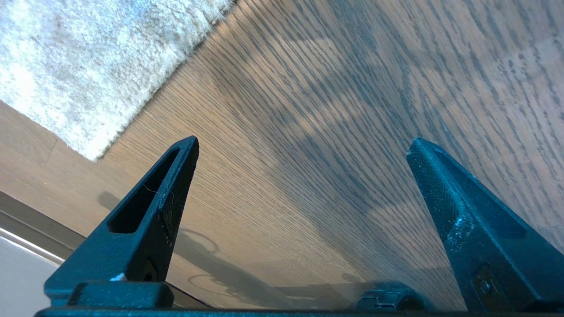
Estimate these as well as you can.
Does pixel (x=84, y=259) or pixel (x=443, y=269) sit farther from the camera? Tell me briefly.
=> Of pixel (x=84, y=259) and pixel (x=443, y=269), the one with the larger depth is pixel (x=443, y=269).
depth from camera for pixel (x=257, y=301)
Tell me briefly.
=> The distance from the camera to pixel (x=257, y=301) is 59.2 centimeters.
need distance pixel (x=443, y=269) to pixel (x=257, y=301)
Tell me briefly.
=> From pixel (x=443, y=269) to pixel (x=257, y=301) it is 40.4 centimeters.
